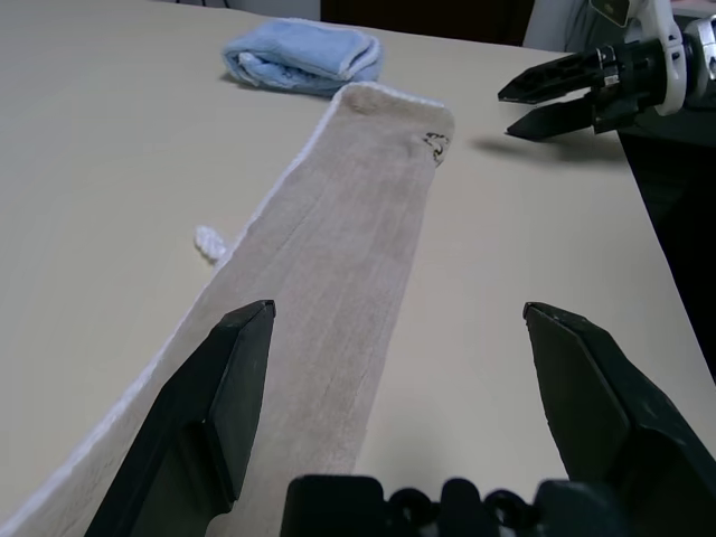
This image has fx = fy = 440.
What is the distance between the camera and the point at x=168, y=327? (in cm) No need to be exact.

around 24 cm

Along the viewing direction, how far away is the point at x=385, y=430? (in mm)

around 207 mm

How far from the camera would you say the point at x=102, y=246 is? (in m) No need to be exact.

around 0.29 m

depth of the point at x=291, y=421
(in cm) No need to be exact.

around 20 cm

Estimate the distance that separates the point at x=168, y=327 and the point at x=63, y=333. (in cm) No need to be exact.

around 6 cm

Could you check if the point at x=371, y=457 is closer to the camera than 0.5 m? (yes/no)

yes

